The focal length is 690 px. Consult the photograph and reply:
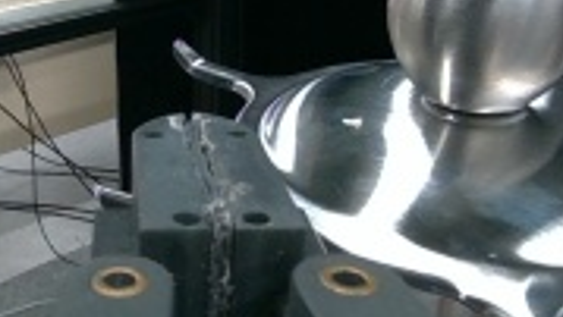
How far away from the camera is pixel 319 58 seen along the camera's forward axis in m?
1.354

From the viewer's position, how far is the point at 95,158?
1898 millimetres

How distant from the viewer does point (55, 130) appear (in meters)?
1.686

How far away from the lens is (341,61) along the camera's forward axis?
1327mm

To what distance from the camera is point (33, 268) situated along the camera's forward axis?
170.7 cm

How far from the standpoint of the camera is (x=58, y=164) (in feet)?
7.154

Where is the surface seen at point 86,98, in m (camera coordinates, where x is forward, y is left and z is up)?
(1.720, 0.506, 0.155)

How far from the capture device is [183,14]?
1343 millimetres

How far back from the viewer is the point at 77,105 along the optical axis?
1.705 metres

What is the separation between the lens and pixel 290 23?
1368 millimetres
